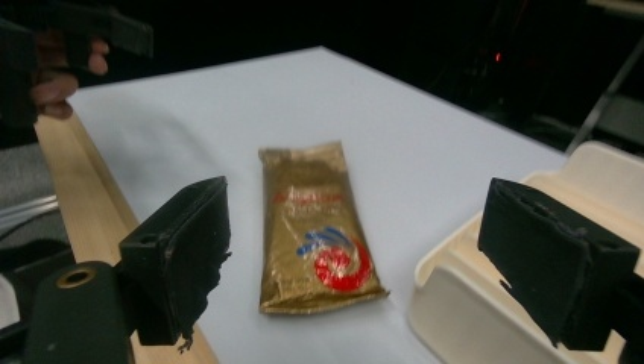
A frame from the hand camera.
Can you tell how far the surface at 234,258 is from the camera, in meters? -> 0.280
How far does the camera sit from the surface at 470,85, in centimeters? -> 188.5
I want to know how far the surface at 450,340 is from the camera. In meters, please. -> 0.201
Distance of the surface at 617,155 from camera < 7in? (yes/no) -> No
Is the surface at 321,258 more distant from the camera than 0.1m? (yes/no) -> Yes
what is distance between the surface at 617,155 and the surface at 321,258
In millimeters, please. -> 273
